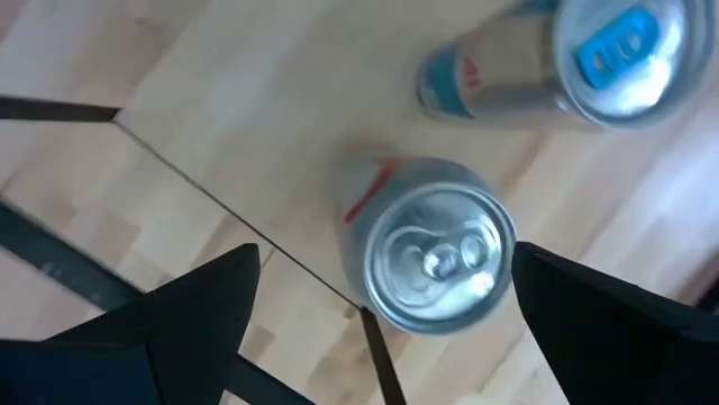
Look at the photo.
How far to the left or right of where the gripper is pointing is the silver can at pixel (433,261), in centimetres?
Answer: 1.5 centimetres right.
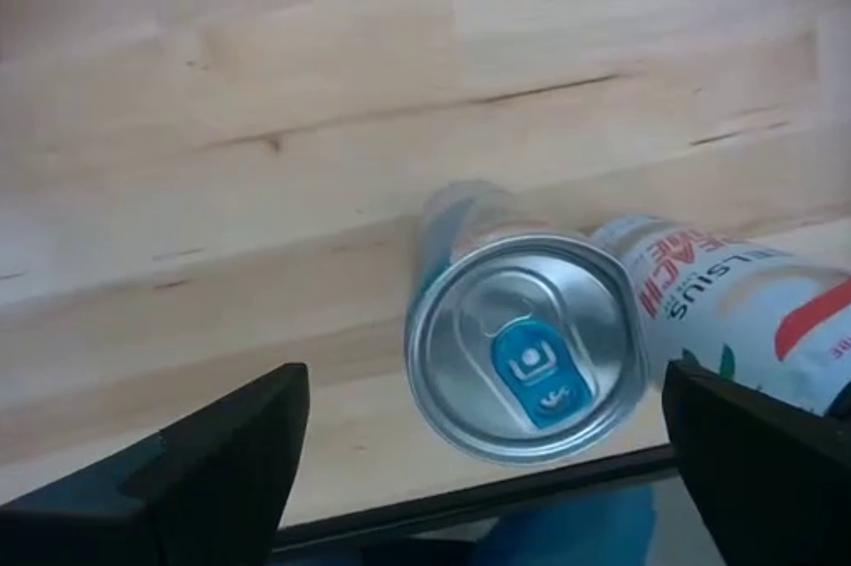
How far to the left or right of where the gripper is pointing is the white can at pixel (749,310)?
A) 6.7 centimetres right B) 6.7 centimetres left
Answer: A
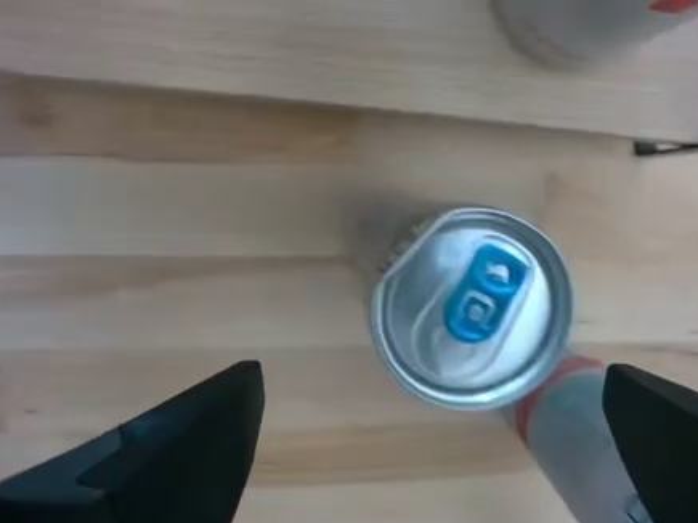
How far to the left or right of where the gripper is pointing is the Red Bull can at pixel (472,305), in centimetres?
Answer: 1.1 centimetres right.
